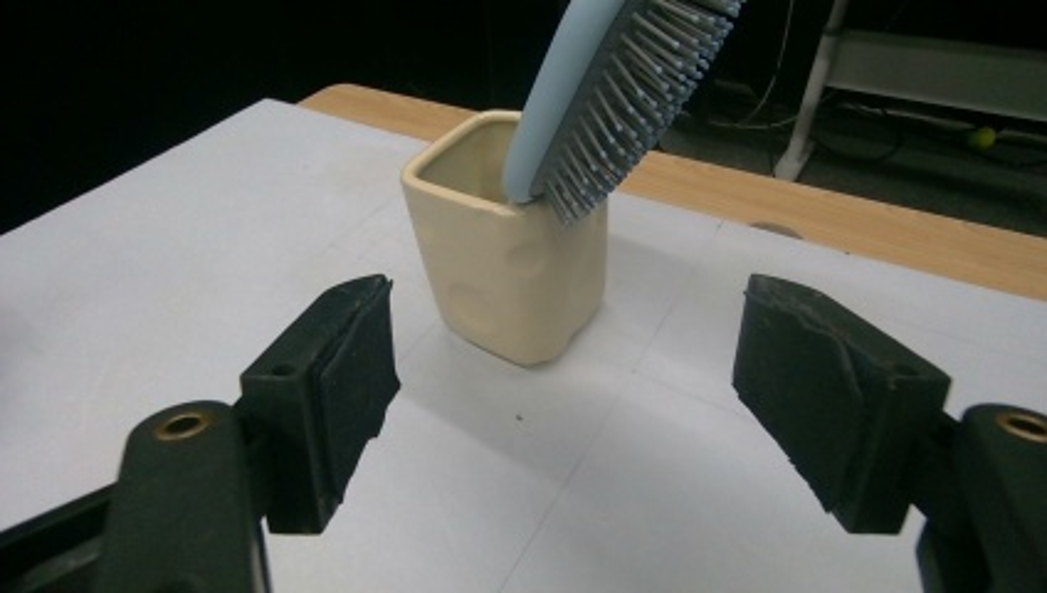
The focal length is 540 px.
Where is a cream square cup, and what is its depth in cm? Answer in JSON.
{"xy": [509, 255], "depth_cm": 23.4}
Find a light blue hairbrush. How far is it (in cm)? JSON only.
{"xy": [618, 95], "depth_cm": 16.0}
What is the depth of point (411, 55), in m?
1.473
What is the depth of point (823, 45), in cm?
128.3
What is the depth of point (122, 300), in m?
0.373
